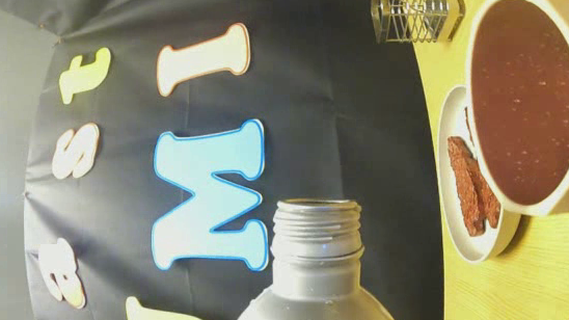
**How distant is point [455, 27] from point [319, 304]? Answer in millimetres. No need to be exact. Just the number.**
403

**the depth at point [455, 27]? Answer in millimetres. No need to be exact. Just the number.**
350

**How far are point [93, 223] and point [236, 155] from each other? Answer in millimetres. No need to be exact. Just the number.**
461

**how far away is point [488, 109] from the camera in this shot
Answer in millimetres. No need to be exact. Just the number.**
106

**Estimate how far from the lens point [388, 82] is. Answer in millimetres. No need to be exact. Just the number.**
639

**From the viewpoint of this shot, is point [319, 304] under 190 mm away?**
yep

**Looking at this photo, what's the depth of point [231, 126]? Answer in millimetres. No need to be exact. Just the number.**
722

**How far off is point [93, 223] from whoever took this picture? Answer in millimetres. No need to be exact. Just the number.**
788

